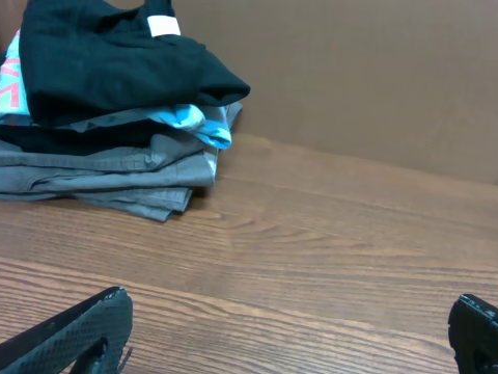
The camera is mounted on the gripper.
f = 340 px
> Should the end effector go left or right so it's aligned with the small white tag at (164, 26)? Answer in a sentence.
The small white tag at (164, 26) lies to the gripper's left.
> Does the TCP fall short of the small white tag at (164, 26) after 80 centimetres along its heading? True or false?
false
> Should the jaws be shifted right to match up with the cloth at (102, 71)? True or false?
false
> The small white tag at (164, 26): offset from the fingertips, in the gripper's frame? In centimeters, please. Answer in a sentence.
The hand-frame displacement from the fingertips to the small white tag at (164, 26) is 16.0 centimetres left, 6.9 centimetres up and 38.7 centimetres forward.
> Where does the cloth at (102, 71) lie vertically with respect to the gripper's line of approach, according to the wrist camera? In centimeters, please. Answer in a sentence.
Looking through the wrist camera, the vertical separation between the gripper's forward line and the cloth at (102, 71) is 3.2 centimetres up.
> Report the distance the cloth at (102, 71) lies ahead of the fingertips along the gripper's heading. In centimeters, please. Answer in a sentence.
The forward offset of the cloth at (102, 71) from the gripper's fingertips along the tool axis is 26.0 centimetres.
